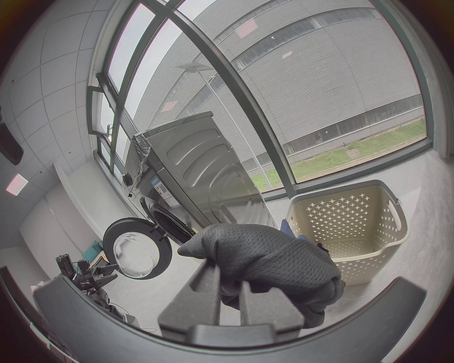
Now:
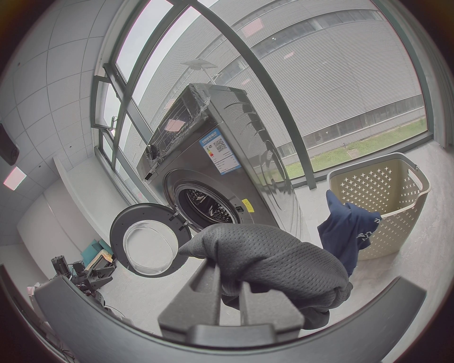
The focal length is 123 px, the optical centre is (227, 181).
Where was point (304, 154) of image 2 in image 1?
[281, 166]
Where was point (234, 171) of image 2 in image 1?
[178, 207]
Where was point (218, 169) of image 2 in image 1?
[168, 204]
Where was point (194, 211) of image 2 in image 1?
[172, 225]
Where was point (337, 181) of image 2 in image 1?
[301, 205]
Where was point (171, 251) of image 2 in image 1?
[150, 258]
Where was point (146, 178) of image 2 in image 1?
[129, 196]
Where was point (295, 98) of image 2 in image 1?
[275, 109]
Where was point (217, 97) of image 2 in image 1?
[161, 141]
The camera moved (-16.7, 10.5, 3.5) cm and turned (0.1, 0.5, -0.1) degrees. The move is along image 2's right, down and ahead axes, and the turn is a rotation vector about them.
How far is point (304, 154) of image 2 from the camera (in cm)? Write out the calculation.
Same point in image 1: (281, 166)
Lens distortion: too large to triangulate
Estimated depth ≈ 76.7 cm
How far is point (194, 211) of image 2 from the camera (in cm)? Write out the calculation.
Same point in image 1: (172, 225)
Lens distortion: too large to triangulate
Estimated depth ≈ 65.1 cm
